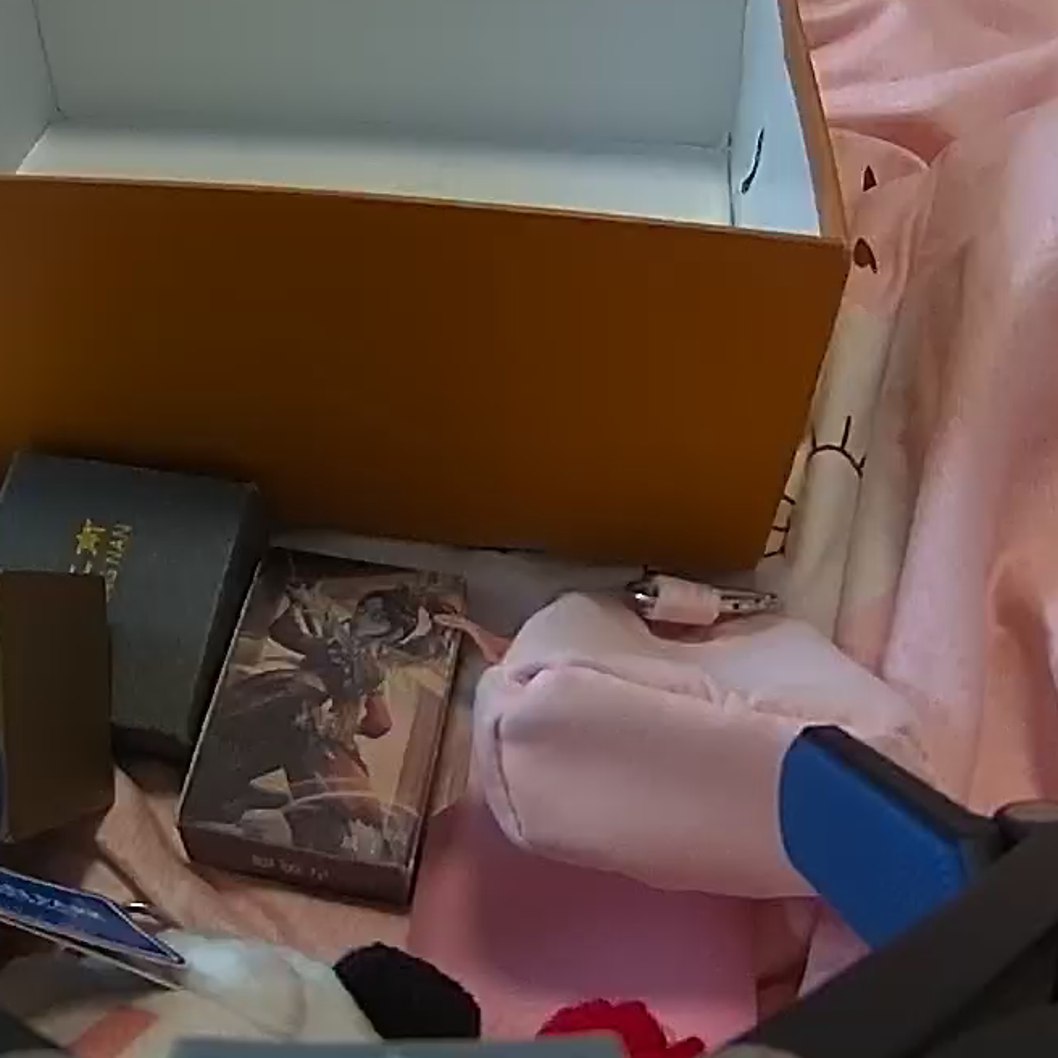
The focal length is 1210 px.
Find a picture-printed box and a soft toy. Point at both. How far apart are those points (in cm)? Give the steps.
Picture-printed box: pixel (329, 731), depth ≈ 29.4 cm
Soft toy: pixel (354, 989), depth ≈ 22.4 cm
Gap across the image ≈ 3.8 cm
Depth gap = 29.4 - 22.4 = 7.0 cm
Total distance = √(gap across the image² + depth gap²) = √(3.8² + 7.0²) = 8.0 cm
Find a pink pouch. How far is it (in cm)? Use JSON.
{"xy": [660, 731], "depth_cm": 21.3}
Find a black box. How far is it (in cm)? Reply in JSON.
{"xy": [128, 586], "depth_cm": 31.2}
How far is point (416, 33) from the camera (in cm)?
45.9
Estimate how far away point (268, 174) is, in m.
0.478
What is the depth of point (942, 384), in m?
0.293
